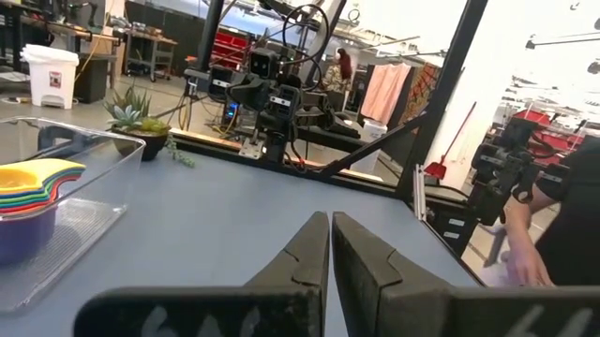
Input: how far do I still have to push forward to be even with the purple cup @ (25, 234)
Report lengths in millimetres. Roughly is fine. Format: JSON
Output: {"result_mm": 113}
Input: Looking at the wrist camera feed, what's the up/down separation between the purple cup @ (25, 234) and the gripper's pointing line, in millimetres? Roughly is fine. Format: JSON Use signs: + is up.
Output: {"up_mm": -75}
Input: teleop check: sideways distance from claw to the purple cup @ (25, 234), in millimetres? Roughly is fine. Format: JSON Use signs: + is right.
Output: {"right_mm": -234}
